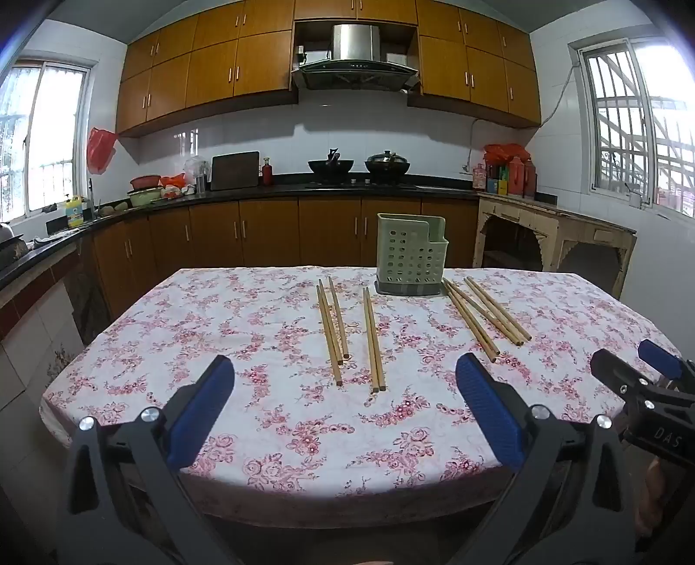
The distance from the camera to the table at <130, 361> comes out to 0.27 meters.
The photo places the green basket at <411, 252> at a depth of 0.47 meters.
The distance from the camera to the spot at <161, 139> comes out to 1.76 meters.
